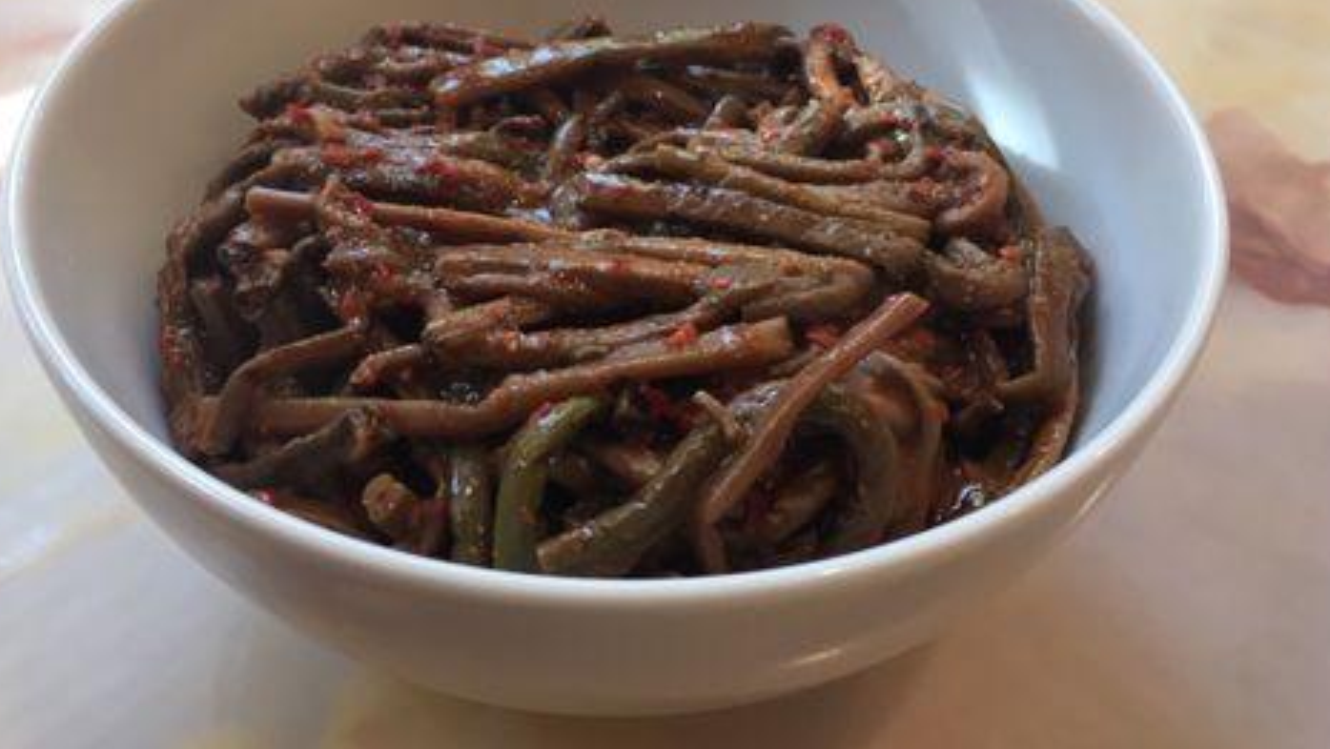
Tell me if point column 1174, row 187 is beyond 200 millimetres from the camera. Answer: yes
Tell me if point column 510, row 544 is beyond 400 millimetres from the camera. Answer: no
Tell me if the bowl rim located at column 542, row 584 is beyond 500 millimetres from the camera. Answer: no
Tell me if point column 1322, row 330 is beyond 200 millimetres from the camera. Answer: yes
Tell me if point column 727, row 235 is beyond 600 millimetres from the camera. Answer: no
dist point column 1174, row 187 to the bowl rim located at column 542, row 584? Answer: around 4.3 inches
